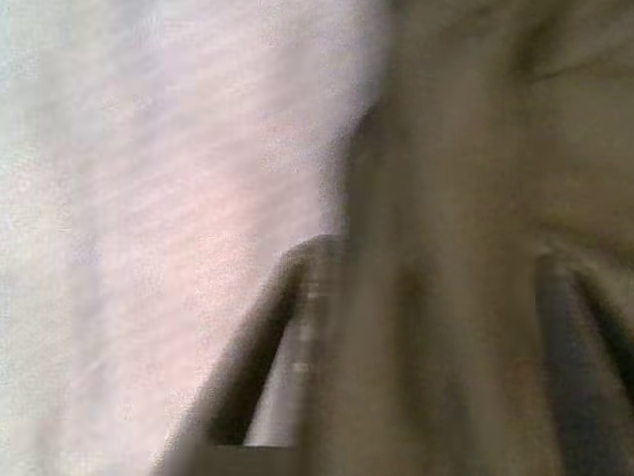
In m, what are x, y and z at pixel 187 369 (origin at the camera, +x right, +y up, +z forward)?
(-0.048, -0.050, 0.239)

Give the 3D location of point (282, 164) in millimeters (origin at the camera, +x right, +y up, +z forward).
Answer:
(-12, 26, 235)

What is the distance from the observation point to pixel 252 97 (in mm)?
232

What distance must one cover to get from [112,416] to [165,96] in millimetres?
118

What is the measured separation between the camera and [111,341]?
234mm

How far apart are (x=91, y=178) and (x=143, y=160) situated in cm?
1.9

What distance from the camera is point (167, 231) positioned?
0.233 meters

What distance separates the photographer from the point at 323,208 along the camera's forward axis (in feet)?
0.778

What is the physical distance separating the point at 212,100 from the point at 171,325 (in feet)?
0.272

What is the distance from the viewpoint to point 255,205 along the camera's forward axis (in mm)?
235

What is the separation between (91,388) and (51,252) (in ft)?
0.169

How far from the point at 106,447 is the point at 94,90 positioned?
129 millimetres

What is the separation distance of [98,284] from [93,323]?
1.4 centimetres

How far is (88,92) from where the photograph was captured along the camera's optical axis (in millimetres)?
225

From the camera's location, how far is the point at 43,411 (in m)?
0.234

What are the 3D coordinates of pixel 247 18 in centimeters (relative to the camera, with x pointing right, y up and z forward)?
(-2.4, 7.6, 22.9)

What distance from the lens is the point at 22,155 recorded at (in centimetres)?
22.4

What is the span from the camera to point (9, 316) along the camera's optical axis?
0.229m
